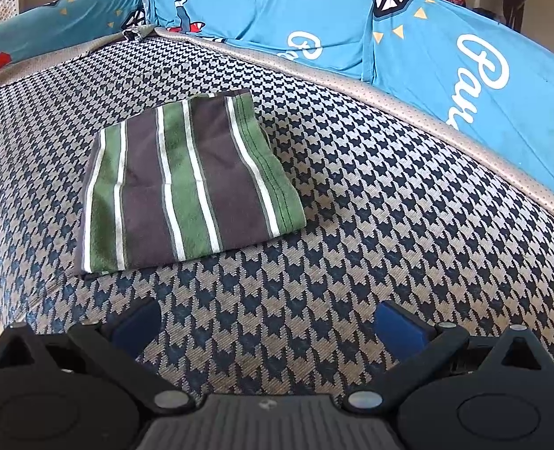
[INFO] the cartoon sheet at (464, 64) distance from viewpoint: 35.1 cm
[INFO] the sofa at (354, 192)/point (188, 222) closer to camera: point (188, 222)
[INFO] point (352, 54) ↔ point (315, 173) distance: 25.5 cm
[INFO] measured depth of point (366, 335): 21.9 cm
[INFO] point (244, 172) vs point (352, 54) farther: point (352, 54)
